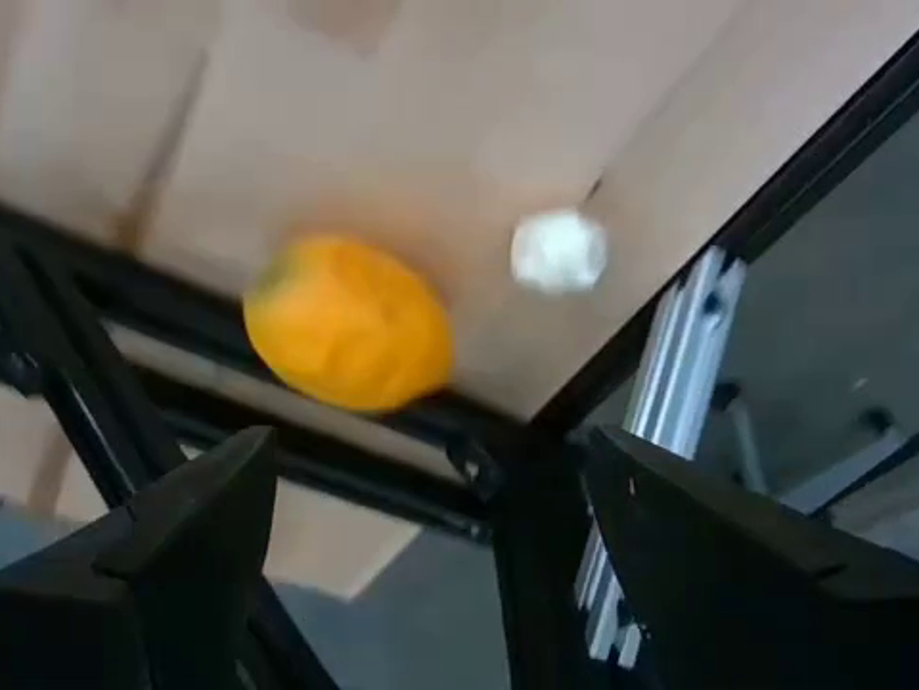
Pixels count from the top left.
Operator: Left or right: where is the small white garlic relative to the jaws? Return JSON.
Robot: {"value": "right"}
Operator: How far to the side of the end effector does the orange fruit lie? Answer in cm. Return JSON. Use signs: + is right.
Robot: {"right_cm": -2.2}
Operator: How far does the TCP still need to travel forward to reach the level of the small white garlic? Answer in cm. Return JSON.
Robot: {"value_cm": 11.7}
